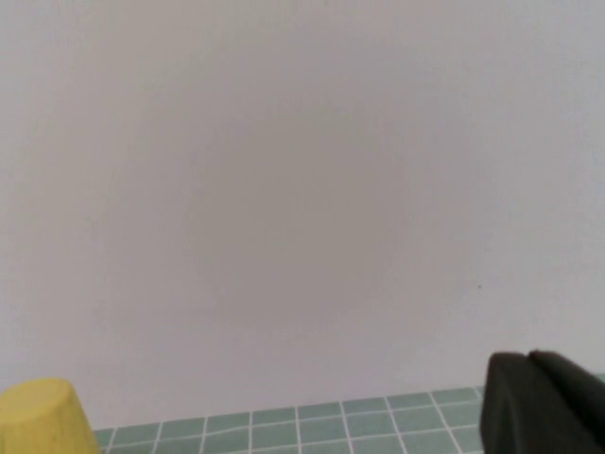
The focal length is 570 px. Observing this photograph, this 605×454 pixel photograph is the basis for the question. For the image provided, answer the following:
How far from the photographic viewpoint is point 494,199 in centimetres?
54.9

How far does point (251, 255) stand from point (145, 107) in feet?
0.553

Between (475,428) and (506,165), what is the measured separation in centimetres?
24.7

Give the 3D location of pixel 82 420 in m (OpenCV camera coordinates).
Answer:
(-0.144, 0.127, 0.392)

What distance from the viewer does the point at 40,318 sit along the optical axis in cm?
56.5

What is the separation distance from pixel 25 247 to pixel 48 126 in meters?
0.119

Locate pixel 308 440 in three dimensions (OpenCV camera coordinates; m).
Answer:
(0.013, 0.194, 0.539)

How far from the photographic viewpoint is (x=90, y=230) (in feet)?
1.784

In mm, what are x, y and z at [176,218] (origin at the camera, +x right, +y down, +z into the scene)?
(-113, -14, 543)

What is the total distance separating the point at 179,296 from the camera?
22.18 inches

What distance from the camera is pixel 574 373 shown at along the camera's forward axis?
102 millimetres

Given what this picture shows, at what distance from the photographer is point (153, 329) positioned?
0.572m

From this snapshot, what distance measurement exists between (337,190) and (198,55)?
0.174 meters

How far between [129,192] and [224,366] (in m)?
0.200

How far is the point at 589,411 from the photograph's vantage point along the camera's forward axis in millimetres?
91

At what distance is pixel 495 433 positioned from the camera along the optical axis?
0.349 ft

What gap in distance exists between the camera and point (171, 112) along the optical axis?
20.34 inches

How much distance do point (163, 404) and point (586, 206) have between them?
465 millimetres
